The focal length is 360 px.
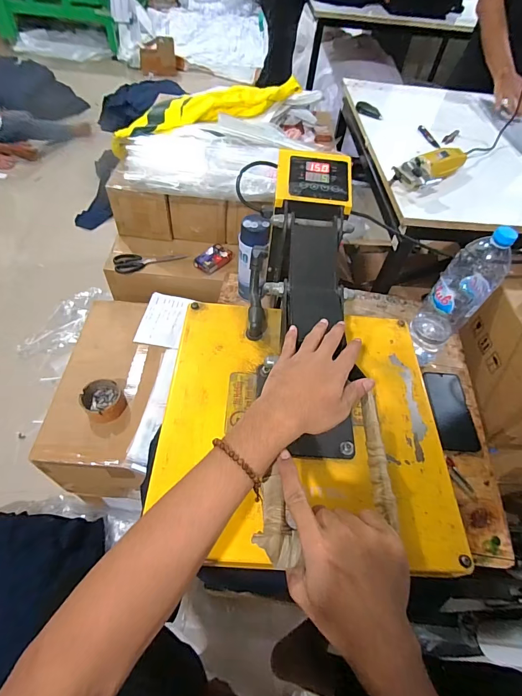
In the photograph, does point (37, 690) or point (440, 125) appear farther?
point (440, 125)

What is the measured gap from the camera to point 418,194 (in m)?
0.81

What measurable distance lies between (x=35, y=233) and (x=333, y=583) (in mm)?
2580

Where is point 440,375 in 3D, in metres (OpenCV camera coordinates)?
(0.378, 0.059, 0.764)

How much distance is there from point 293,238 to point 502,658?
3.501 feet

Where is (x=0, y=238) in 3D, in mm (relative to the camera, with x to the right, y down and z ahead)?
(-1514, -635, 2105)

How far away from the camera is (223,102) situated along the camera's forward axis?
1040 millimetres

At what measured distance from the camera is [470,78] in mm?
1309

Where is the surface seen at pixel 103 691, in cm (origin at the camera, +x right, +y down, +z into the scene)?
(-10.8, 23.6, 24.9)

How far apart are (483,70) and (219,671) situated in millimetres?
2046

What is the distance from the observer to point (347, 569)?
0.957ft

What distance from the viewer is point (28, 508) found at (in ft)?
3.67

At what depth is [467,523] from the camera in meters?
0.61

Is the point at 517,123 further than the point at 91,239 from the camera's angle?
No

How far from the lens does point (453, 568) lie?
41.2 centimetres

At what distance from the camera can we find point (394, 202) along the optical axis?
0.79 m

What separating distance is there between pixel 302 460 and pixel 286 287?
24.2 cm

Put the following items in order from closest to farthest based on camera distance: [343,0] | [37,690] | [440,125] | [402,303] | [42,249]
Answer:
[37,690] < [402,303] < [440,125] < [343,0] < [42,249]

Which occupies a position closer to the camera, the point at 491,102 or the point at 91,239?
the point at 491,102

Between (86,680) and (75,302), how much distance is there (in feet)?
4.82

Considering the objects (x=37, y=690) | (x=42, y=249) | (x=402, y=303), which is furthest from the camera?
(x=42, y=249)

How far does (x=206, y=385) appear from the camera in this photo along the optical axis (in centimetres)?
52.4

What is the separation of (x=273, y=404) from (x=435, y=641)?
972mm
